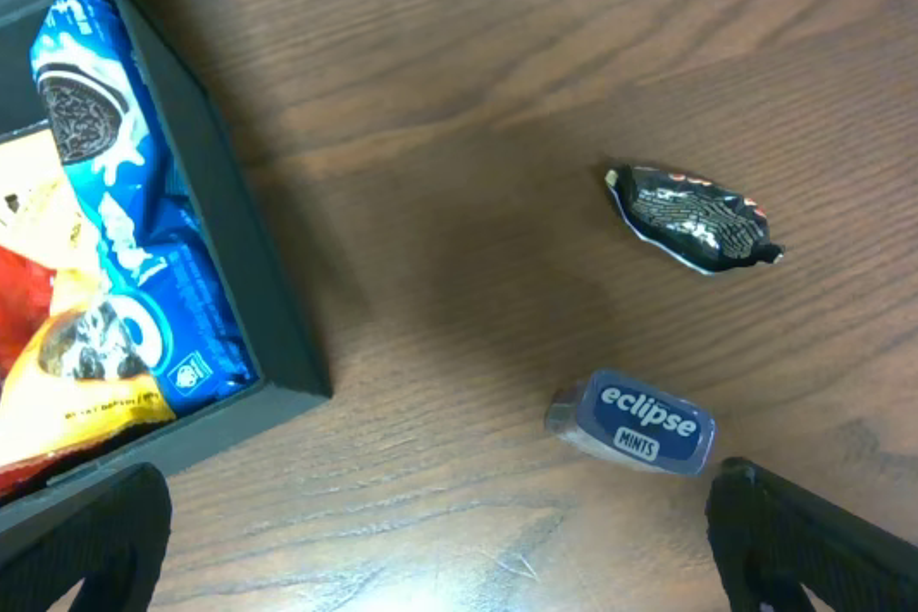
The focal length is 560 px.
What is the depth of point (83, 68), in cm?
21.1
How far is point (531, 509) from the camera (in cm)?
23.6
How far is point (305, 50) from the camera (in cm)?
29.9
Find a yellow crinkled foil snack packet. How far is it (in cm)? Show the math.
Position in the image: (81, 393)
Opposite edges: (47, 321), (85, 445)
Apparent size = √((85 − 47)² + (445 − 321)²) = 130 px
Real size ≈ 5.1 cm
Distance from the camera = focal length × real size ÷ apparent size = 560 × 5.1 ÷ 130 = 22.0 cm
